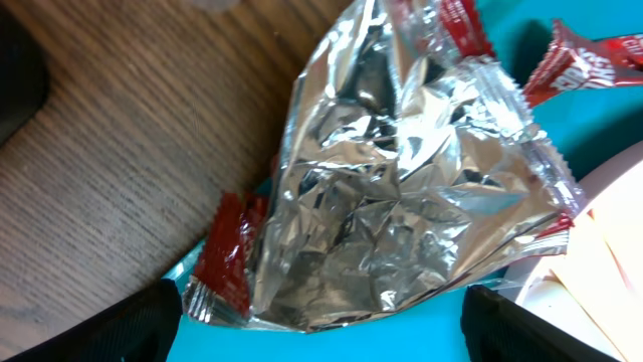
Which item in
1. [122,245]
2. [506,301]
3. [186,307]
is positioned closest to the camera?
[506,301]

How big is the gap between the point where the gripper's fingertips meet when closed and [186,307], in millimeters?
44

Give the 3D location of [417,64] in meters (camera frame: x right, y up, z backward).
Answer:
(0.024, 0.030, -0.082)

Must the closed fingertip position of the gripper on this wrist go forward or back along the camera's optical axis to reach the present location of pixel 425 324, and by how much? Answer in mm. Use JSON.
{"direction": "forward", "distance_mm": 47}

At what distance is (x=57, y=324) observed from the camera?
13.2cm

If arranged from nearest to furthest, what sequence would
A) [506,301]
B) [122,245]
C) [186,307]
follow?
[506,301], [186,307], [122,245]

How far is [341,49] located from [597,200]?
0.098 metres

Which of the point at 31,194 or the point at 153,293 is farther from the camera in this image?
the point at 31,194

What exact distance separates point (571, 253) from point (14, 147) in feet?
0.665

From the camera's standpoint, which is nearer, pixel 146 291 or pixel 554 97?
pixel 146 291

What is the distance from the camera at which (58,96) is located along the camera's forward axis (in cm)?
10.7

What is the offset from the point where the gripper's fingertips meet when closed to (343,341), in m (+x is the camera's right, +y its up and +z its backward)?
(0.010, -0.036, -0.047)

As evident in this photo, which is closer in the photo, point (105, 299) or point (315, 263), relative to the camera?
point (315, 263)

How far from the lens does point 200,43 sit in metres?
0.106

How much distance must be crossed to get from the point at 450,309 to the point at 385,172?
3.51 inches

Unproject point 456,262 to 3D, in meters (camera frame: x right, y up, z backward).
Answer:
(0.037, -0.022, -0.089)

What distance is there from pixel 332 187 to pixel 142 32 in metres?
0.079

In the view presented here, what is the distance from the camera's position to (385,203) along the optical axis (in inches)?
3.46

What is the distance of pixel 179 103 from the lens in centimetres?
11.1

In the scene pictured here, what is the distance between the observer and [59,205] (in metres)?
0.118

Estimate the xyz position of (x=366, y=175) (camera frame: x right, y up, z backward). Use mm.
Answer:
(11, 2, -86)

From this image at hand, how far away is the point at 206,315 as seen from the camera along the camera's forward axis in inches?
3.96

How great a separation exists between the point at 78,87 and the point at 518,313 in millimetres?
143

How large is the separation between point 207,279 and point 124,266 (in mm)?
50

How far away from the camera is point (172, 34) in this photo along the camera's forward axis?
4.11 inches

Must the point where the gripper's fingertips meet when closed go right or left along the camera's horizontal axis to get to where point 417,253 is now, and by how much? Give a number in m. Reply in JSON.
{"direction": "right", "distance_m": 0.027}

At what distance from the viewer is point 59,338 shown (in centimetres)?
6.0
